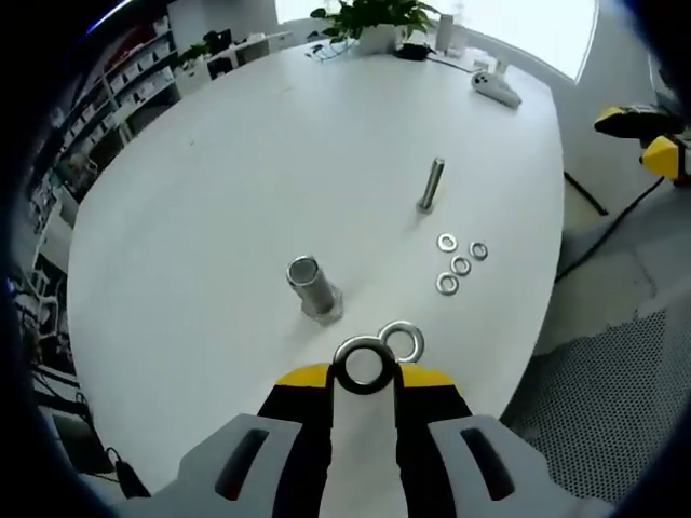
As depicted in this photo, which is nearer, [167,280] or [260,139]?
[167,280]

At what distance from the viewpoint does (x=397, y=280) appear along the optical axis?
184 millimetres

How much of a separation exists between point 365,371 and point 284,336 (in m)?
0.07

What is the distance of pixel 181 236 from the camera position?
0.21 meters

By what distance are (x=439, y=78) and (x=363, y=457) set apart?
732 mm

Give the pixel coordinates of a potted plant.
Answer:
(378, 18)

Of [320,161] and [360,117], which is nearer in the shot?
[320,161]

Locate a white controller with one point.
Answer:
[496,86]

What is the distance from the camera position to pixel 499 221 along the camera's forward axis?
211 millimetres

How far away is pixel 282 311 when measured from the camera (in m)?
0.17

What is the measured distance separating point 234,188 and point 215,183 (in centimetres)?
4.1

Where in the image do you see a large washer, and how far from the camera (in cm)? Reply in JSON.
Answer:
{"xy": [363, 365], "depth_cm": 15.5}

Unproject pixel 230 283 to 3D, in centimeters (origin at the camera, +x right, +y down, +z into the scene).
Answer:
(-11.9, 1.8, 18.4)

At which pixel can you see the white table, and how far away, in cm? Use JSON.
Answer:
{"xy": [217, 183], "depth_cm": 24.2}

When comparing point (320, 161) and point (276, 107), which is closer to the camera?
point (320, 161)

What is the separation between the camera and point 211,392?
140 mm

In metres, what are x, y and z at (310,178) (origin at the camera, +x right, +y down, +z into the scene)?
(-0.056, -0.093, 0.237)

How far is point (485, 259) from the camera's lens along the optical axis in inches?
7.55

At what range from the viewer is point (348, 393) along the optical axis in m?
0.15

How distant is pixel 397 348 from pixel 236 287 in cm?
14.5

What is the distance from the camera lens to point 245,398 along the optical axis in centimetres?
14.1

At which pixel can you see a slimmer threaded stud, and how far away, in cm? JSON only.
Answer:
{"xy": [431, 186], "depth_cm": 18.4}
